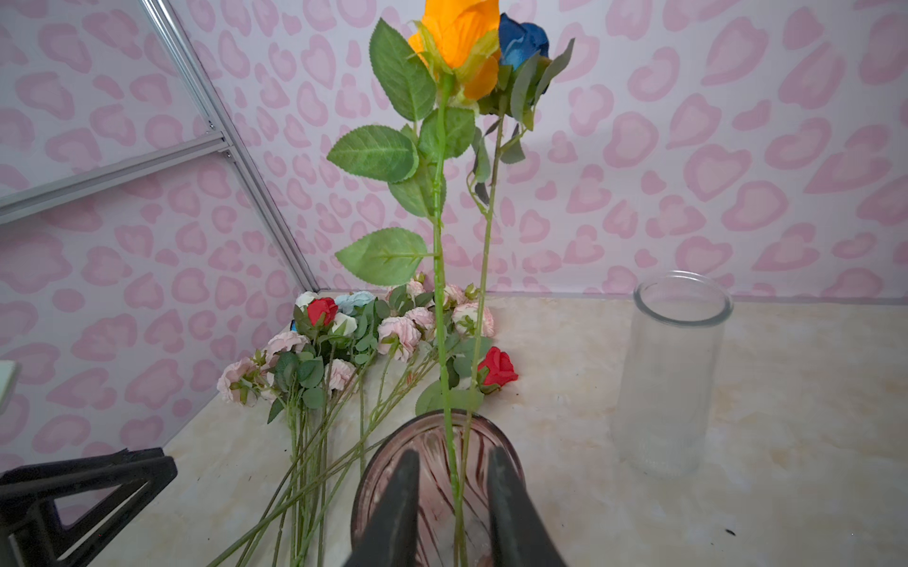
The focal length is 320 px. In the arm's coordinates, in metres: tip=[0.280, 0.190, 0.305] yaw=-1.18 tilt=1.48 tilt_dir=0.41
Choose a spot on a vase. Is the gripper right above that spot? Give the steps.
Vase: at (421, 433)
Where the gripper would land: below the picture
Error right in the picture ~ -0.041 m
Error up in the picture ~ 0.075 m
Picture right, in the arm's axes = (cos(yaw), sin(yaw)) = (cos(-1.18), sin(-1.18)) = (0.381, -0.925)
Picture up, in the arm's axes = (-sin(yaw), cos(yaw)) = (0.925, 0.381)
Move = error right * picture right + error up * picture up = -0.041 * (0.381, -0.925) + 0.075 * (0.925, 0.381) = (0.054, 0.067) m
Goal = tip + move = (0.280, 0.190) + (0.054, 0.067) = (0.334, 0.257) m
Distance to move = sqrt(0.054**2 + 0.067**2) = 0.086 m
Lined up (within 0.02 m)? 0.086 >= 0.02, so no
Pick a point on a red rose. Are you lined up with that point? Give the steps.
Red rose: at (502, 374)
Where the gripper would land: below the picture
Error right in the picture ~ 0.012 m
Error up in the picture ~ 0.263 m
Picture right, in the arm's axes = (cos(yaw), sin(yaw)) = (cos(-1.18), sin(-1.18)) = (0.381, -0.925)
Picture up, in the arm's axes = (-sin(yaw), cos(yaw)) = (0.925, 0.381)
Move = error right * picture right + error up * picture up = 0.012 * (0.381, -0.925) + 0.263 * (0.925, 0.381) = (0.248, 0.089) m
Goal = tip + move = (0.280, 0.190) + (0.248, 0.089) = (0.528, 0.279) m
Distance to move = sqrt(0.248**2 + 0.089**2) = 0.263 m
Lined up (within 0.02 m)? 0.263 >= 0.02, so no
